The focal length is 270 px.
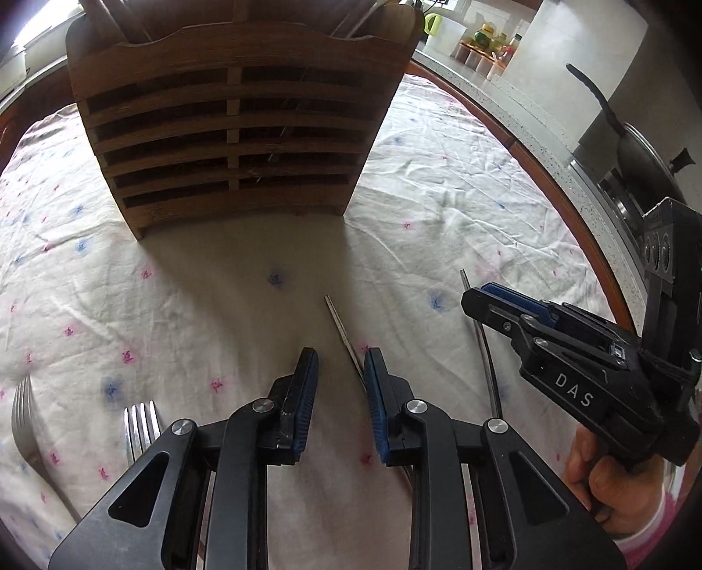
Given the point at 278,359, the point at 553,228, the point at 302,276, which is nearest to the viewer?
the point at 278,359

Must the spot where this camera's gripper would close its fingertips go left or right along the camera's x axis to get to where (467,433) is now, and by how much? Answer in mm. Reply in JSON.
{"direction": "right", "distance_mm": 40}

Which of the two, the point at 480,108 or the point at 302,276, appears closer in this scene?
the point at 302,276

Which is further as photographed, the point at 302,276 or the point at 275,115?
the point at 302,276

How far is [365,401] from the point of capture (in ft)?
0.41

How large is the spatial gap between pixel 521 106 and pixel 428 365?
0.83m

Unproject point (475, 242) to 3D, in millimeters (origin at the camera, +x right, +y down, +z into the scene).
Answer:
(113, -38, 200)

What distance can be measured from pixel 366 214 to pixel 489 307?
4.01 inches

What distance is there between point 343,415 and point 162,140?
0.502 feet

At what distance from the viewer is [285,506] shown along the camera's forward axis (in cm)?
9.0

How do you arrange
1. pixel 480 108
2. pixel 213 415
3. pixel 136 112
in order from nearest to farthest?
pixel 136 112
pixel 213 415
pixel 480 108

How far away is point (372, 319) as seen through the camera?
14.5cm

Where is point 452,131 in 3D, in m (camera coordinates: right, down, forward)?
(0.161, -0.219, 0.310)

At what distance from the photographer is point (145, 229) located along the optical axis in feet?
0.44

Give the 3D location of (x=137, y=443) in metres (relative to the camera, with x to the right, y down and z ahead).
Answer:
(-0.093, 0.072, 0.083)

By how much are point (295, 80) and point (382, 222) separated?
4.51 inches

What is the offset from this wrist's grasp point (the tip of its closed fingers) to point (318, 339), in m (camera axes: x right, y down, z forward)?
(-0.009, -0.009, 0.002)

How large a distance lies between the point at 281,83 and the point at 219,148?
0.04 m

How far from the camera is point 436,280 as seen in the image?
17.0cm

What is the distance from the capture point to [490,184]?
0.859ft

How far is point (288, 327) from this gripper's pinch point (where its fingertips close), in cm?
2.8

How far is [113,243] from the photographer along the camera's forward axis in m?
0.12

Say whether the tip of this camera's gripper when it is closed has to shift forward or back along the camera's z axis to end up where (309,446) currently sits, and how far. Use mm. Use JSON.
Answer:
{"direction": "back", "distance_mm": 23}

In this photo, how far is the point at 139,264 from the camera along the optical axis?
4.89 inches

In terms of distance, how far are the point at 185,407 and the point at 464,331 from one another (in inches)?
6.38

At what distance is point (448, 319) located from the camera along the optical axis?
0.16 metres

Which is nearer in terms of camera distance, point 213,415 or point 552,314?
point 213,415
